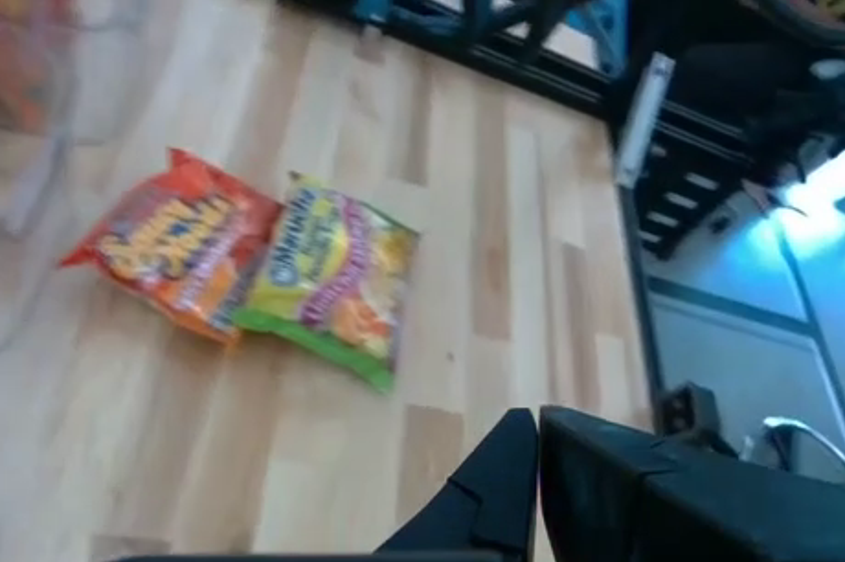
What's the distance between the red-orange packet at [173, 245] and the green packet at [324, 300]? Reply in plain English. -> Looks like 10.3 cm.
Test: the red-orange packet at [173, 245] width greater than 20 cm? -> no
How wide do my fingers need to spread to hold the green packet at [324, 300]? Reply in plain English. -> 10.2 cm or so.
